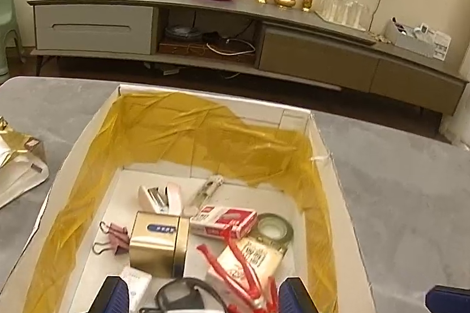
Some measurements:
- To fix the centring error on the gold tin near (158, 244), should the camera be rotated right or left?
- Left.
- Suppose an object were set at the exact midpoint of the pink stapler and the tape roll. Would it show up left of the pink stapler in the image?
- No.
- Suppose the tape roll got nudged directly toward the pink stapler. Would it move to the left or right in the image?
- Left.
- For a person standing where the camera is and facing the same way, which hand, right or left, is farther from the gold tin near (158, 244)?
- Right.
